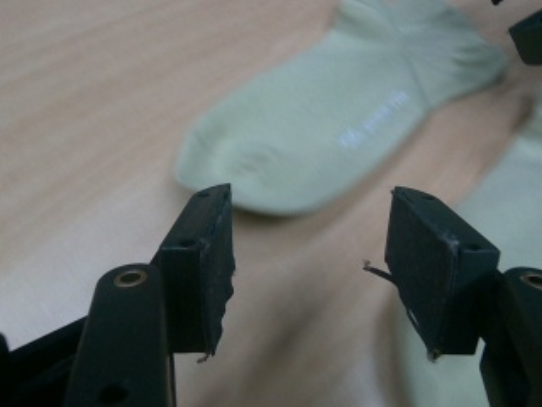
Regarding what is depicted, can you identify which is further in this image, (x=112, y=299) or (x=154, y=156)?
(x=154, y=156)

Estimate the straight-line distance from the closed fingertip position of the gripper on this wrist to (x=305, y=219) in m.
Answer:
0.04

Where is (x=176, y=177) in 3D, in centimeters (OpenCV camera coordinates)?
(-4.1, -1.2, 16.3)

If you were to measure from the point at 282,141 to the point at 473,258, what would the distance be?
0.12 m

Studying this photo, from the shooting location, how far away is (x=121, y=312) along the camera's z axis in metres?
0.06

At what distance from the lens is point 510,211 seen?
15.8 cm

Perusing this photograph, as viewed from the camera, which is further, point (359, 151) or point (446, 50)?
point (446, 50)

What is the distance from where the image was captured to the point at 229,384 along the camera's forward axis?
0.12 m

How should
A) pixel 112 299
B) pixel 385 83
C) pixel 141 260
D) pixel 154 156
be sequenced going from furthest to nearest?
pixel 385 83
pixel 154 156
pixel 141 260
pixel 112 299

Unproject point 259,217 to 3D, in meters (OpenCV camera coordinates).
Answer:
(-0.005, 0.006, 0.155)

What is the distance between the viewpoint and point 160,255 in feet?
0.25

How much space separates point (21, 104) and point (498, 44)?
26.2cm

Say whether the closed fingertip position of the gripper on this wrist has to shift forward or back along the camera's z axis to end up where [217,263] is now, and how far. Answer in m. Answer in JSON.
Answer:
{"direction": "back", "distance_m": 0.028}

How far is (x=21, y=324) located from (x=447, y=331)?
13.9 centimetres

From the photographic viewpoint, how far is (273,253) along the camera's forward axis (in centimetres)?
14.7

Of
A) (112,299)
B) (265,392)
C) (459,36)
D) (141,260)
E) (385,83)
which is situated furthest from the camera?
(459,36)

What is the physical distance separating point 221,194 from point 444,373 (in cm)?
10.1

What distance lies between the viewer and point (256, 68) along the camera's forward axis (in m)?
0.20

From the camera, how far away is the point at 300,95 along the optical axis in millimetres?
188

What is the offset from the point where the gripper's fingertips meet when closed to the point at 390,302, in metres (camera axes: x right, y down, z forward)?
(0.034, 0.030, 0.026)

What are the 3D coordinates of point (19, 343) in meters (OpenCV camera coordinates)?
(-0.088, 0.049, 0.129)

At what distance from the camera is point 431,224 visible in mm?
81

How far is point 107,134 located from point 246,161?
67 millimetres

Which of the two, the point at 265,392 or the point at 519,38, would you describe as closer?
the point at 265,392

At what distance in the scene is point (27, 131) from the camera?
17.3 centimetres

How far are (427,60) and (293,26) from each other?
79mm

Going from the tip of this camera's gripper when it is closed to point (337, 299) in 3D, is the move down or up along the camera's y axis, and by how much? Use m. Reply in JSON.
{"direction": "down", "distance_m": 0.029}
